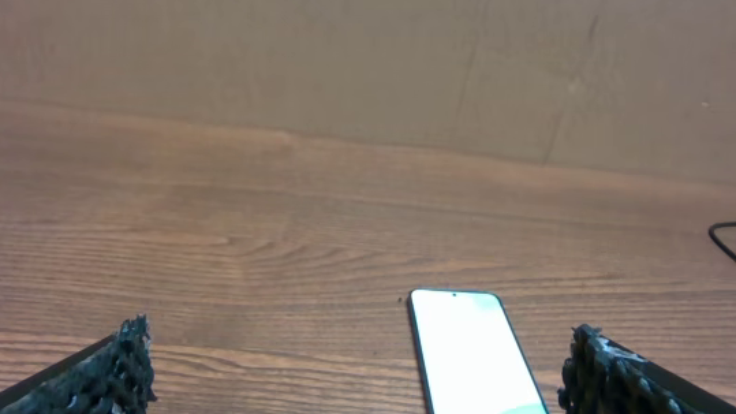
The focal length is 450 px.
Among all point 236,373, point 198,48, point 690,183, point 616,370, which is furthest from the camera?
point 690,183

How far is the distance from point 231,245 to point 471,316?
0.692ft

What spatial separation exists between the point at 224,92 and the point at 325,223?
0.271 meters

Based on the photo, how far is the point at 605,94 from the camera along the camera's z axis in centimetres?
60.1

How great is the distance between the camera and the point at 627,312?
0.386m

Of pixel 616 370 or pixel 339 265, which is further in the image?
pixel 339 265

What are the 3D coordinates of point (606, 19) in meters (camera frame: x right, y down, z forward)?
(0.302, -0.236, 0.552)

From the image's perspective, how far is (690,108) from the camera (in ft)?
2.016

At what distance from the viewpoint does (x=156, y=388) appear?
0.873ft

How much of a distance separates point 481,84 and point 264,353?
450mm

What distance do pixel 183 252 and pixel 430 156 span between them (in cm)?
35.2

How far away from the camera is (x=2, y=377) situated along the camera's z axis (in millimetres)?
258

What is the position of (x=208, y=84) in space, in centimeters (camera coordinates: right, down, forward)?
(-21.2, -16.3, 58.1)

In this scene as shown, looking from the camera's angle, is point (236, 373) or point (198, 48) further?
point (198, 48)

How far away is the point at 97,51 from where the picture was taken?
555 mm

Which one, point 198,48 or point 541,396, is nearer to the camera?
point 541,396

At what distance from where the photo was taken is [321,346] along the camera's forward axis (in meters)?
0.311

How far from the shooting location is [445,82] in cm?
58.8

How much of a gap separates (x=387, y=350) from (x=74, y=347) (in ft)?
0.669

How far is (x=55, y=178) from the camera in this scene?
441mm

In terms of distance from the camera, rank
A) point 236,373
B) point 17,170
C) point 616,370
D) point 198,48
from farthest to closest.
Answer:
point 198,48 → point 17,170 → point 236,373 → point 616,370

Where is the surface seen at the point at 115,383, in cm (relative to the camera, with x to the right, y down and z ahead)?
(-4.8, 3.3, 8.4)

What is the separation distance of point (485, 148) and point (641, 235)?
227mm
